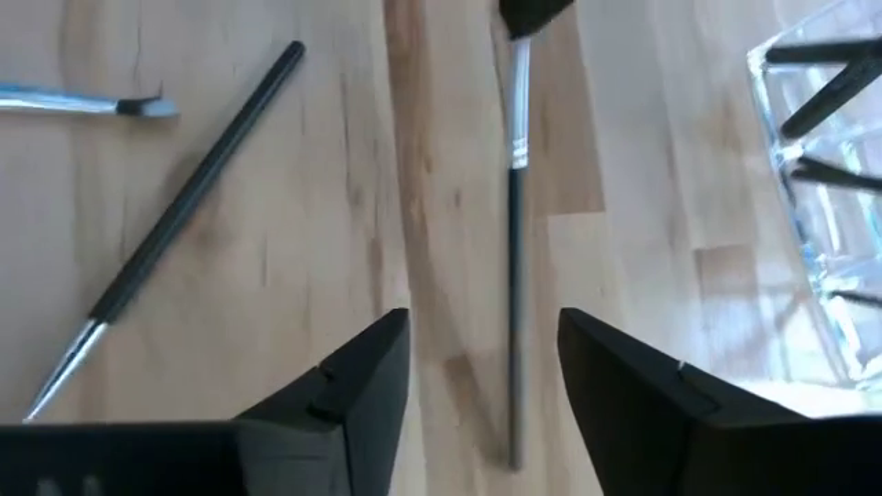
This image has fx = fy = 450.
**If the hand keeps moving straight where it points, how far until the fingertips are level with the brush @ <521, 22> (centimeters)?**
5.5

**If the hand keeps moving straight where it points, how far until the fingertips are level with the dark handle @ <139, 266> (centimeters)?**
2.0

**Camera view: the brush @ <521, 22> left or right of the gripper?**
right

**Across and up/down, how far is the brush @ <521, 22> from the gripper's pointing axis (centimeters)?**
right by 1.2, up by 7.2

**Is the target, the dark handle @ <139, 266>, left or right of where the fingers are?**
left

